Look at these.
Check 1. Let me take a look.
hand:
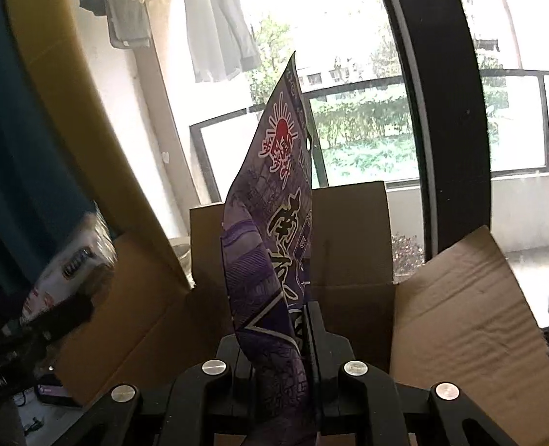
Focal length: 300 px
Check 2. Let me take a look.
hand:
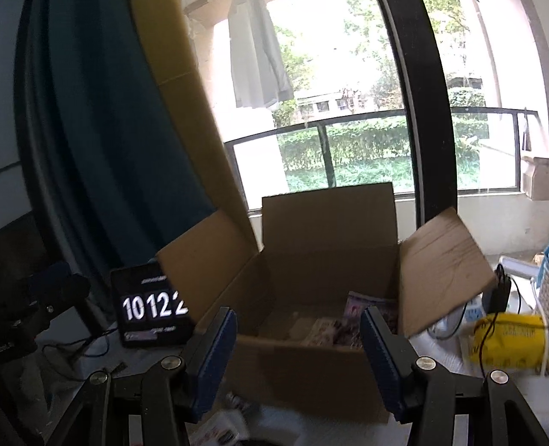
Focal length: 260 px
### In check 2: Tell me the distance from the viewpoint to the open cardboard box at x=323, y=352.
25.2 centimeters.

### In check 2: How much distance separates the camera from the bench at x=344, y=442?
23.5 centimeters.

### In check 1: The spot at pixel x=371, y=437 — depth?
5.2 centimeters.

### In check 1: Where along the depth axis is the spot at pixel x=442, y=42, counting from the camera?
20.6 centimeters.

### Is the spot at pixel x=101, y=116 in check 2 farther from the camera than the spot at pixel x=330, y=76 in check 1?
Nope.

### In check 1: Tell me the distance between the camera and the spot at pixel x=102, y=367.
25.3 centimeters.

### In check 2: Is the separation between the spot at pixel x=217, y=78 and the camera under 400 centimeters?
Yep.

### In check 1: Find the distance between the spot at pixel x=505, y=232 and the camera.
148.8 centimeters.

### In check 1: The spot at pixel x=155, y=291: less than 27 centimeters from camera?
Nope.

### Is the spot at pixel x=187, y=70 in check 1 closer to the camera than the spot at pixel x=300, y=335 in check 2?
Nope.

